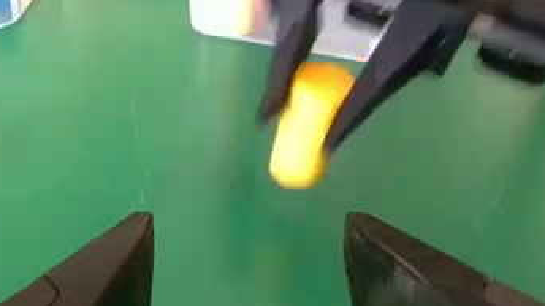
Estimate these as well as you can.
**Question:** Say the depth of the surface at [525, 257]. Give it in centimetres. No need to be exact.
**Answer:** Around 30 cm.

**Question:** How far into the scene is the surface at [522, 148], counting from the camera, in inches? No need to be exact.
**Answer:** Looks like 15 in.

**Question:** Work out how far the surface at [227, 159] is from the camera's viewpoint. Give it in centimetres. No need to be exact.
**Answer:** Roughly 32 cm from the viewpoint.

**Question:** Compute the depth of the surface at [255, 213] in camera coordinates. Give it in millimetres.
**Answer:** 290 mm.

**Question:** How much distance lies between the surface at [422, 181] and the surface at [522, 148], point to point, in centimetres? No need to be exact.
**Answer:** My estimate is 10 cm.

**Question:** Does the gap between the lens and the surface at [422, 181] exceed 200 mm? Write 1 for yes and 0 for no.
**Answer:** 1

